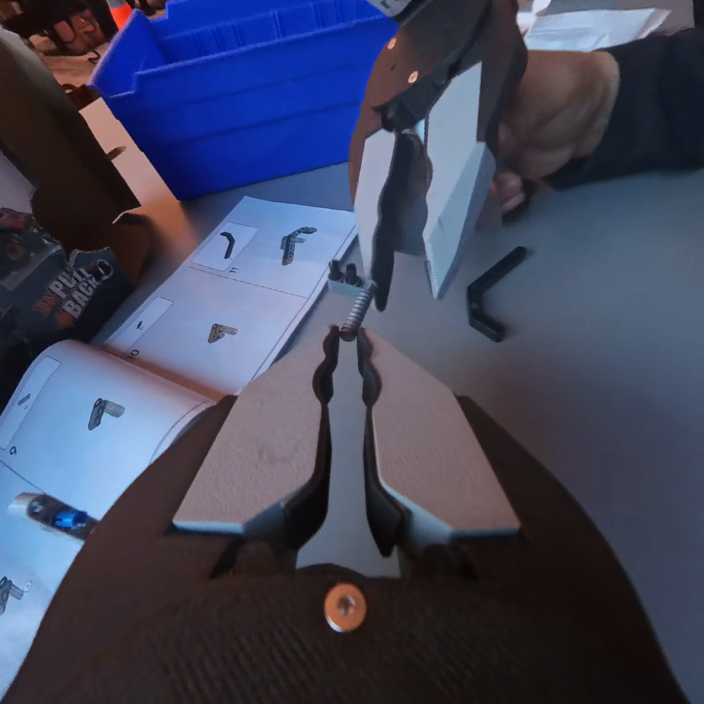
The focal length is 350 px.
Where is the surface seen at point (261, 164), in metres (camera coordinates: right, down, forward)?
(-0.085, -0.176, 0.336)

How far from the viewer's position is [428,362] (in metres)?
0.21

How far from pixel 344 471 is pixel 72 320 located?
21.6cm

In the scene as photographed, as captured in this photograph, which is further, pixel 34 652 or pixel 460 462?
pixel 460 462

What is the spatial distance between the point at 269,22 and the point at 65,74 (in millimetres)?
3404

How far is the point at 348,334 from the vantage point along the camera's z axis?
0.15m

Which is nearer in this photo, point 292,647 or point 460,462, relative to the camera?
point 292,647

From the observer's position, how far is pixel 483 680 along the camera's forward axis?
0.04 meters

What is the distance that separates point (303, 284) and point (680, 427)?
232 mm

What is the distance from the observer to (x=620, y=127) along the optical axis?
247 millimetres

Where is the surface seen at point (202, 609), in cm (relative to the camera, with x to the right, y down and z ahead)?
(-2.1, 3.6, 4.8)

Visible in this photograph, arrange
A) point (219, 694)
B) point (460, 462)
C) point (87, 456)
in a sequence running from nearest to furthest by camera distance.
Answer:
1. point (219, 694)
2. point (460, 462)
3. point (87, 456)

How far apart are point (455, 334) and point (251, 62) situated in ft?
0.82

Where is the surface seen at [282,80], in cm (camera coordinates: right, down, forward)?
(-5.4, -21.2, 28.2)

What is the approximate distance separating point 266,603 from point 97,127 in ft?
2.12

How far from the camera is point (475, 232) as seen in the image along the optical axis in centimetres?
27.0

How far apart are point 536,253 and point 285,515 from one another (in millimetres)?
253

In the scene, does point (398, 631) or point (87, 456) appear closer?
point (398, 631)

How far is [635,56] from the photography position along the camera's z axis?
236 mm

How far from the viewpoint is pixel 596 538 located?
0.06 meters

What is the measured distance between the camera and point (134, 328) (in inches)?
10.03

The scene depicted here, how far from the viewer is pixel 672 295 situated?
0.705 ft

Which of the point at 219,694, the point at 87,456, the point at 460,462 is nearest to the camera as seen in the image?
the point at 219,694
